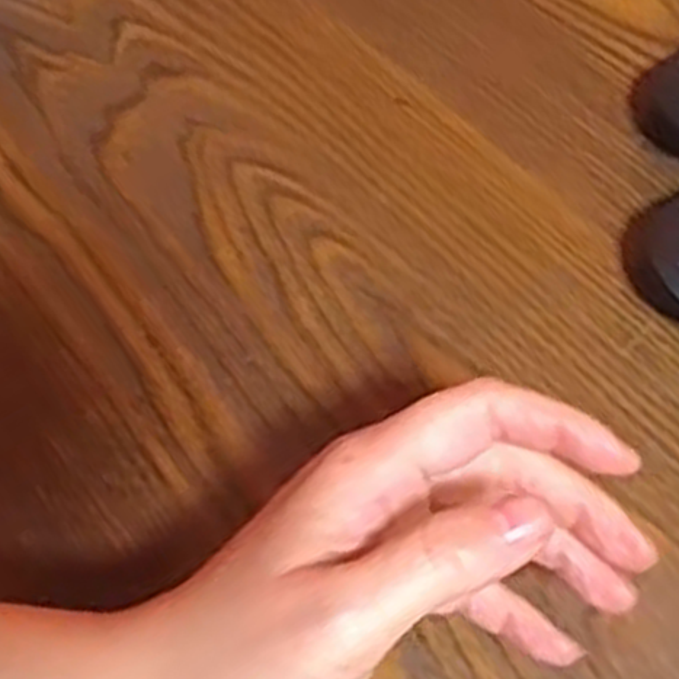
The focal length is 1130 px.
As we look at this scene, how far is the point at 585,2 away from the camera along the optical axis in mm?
454

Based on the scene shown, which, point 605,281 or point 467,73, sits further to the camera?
point 467,73

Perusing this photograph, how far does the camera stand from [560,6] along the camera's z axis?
1.489 feet

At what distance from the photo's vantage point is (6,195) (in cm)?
40.8

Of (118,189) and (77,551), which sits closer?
(77,551)

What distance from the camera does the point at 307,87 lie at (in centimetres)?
43.3

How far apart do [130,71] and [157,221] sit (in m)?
0.070

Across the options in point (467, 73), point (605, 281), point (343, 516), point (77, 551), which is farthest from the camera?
point (467, 73)

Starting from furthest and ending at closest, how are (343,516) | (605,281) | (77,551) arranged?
(605,281) → (77,551) → (343,516)

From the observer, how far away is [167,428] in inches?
14.45

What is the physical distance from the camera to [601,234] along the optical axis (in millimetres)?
405

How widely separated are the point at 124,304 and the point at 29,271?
38 millimetres

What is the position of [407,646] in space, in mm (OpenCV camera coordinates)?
(19, 85, 341)

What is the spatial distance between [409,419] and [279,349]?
109 mm

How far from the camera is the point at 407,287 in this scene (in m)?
0.395

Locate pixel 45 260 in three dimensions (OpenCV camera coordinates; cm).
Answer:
(-10.3, -2.8, 39.4)

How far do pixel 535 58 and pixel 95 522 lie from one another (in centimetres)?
24.2

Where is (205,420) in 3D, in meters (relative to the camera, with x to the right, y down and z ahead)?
(-0.043, 0.025, 0.369)

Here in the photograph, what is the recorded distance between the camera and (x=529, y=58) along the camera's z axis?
0.441 m

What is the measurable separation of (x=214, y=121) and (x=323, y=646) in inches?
8.98

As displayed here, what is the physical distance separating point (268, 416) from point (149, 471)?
0.136 ft

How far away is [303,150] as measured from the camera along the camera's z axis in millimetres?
419

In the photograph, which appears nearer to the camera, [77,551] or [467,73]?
[77,551]
